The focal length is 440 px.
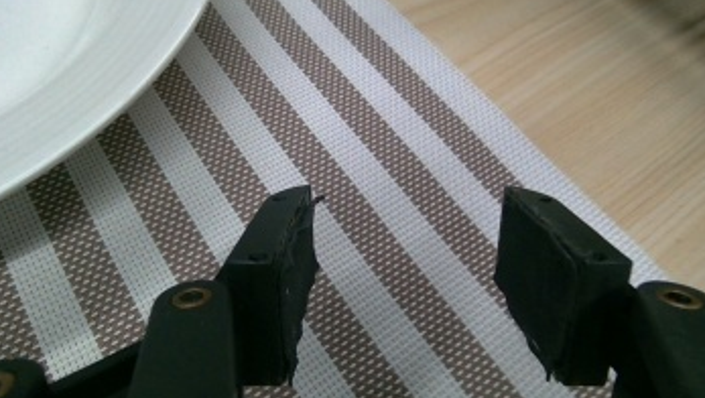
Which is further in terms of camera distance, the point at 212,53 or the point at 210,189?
the point at 212,53

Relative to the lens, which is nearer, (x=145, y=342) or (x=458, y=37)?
(x=145, y=342)

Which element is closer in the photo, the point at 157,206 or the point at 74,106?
the point at 74,106

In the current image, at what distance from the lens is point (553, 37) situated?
6.70 inches

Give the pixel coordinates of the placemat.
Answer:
(399, 128)

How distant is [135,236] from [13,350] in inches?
1.46

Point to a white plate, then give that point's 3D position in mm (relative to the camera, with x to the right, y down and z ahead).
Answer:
[31, 61], at (-102, -44, 144)

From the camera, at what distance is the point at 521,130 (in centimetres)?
14.8

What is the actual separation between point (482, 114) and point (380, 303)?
0.075m

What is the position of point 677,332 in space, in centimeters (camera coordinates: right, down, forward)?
(4.3, 1.8, 5.6)

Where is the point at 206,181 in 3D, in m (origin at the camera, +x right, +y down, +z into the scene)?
(-0.043, -0.005, 0.133)

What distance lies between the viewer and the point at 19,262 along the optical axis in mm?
119

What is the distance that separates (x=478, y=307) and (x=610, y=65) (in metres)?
0.114

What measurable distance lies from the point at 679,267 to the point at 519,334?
5.7 cm

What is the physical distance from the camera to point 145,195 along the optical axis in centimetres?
13.0

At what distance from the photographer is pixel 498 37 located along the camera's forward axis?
0.553 ft

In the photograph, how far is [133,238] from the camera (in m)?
0.124

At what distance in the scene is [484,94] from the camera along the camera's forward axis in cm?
15.4

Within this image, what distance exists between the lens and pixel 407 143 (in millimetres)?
143
